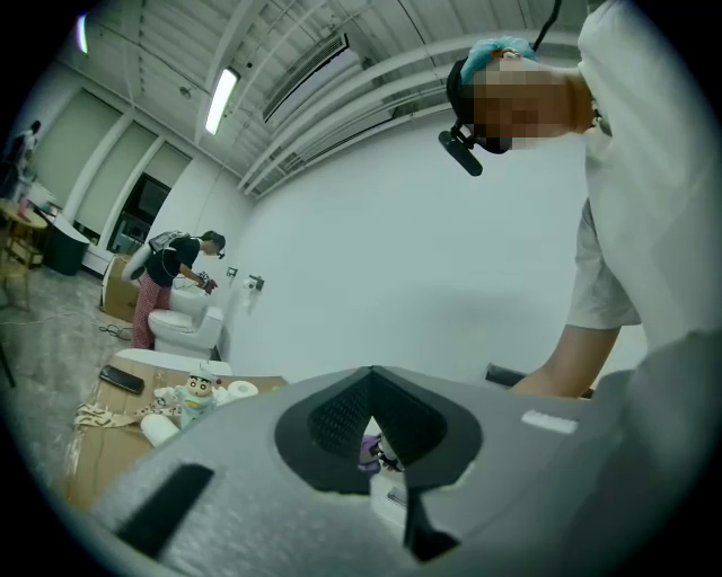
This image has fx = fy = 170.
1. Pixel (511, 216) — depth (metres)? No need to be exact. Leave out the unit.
0.5
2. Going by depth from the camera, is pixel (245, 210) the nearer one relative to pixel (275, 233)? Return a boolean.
false
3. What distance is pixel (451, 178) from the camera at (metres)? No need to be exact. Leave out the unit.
0.7
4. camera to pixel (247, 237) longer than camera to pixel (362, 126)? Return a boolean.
true
